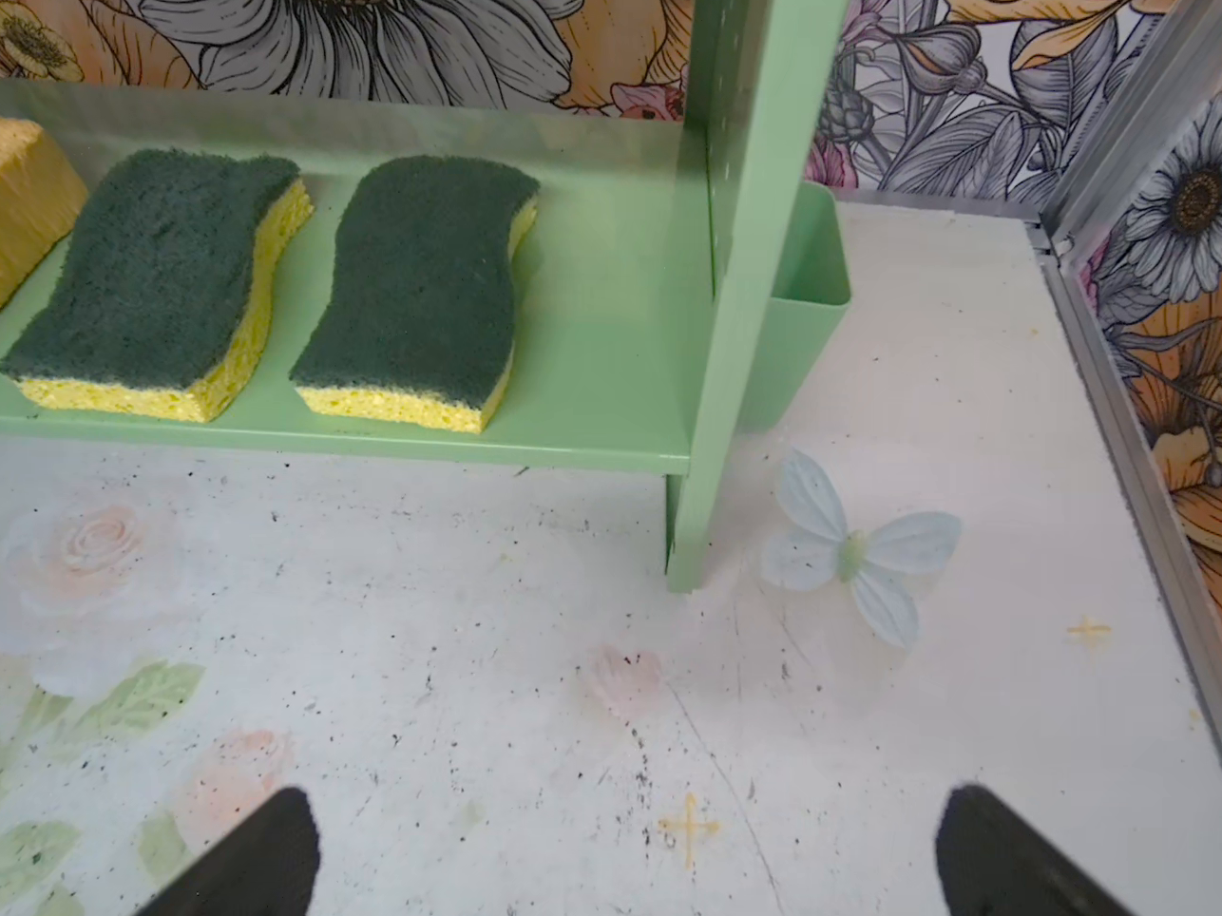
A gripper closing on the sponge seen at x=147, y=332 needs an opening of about seventy-seven millimetres.
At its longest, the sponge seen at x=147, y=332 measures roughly one hundred eight millimetres.
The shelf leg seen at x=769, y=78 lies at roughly one hundred nineteen millimetres from the camera.
